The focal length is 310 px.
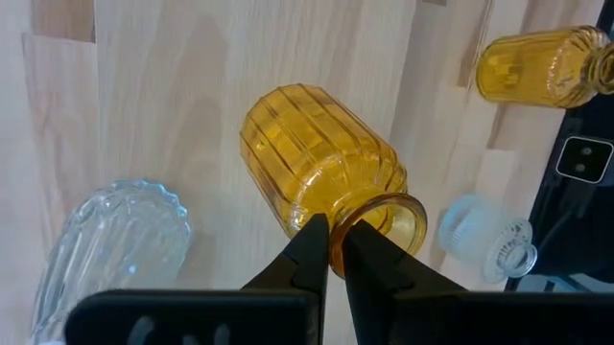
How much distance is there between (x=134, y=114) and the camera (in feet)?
0.625

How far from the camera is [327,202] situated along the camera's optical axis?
4.44 inches

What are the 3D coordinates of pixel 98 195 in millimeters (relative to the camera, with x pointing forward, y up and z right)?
(173, -12, -119)

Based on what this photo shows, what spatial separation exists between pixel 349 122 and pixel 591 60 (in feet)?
0.703

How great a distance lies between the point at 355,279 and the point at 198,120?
15.8 cm

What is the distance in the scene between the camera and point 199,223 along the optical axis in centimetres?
22.1

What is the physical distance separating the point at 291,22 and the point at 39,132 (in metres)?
0.190

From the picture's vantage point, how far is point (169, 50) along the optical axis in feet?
0.606

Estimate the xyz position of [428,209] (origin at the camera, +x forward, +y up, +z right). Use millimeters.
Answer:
(331, -36, 127)

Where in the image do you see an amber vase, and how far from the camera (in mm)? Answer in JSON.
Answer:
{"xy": [317, 158], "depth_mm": 117}

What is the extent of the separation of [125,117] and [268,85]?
91 mm

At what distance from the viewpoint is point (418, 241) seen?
4.33 inches

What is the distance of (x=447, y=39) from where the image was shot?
0.914 ft

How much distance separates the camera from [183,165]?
207 mm

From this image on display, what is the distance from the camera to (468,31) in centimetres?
28.2

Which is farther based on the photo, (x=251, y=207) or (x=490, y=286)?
(x=490, y=286)

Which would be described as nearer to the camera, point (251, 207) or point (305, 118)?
point (305, 118)

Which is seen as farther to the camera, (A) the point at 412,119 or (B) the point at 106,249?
(A) the point at 412,119
